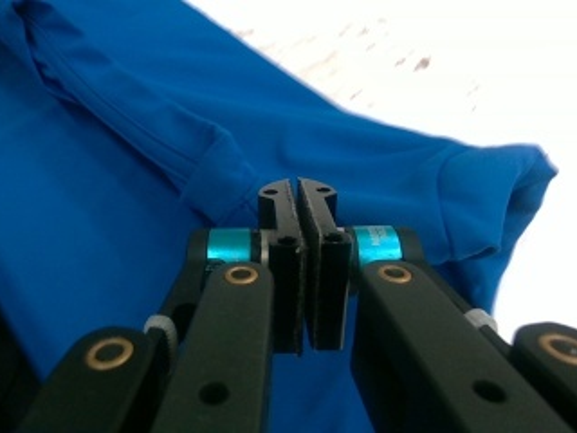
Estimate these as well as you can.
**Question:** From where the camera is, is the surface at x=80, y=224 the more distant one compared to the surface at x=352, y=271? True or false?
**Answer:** true

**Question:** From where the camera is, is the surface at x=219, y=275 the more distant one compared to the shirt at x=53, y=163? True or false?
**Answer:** false

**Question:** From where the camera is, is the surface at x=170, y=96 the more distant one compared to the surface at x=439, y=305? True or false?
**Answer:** true

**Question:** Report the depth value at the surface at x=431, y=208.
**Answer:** around 0.162m

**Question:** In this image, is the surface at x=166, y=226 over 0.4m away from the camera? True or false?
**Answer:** false

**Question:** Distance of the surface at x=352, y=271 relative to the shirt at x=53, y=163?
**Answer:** around 0.185m

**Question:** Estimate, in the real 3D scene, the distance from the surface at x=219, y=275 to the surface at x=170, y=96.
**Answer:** around 0.165m

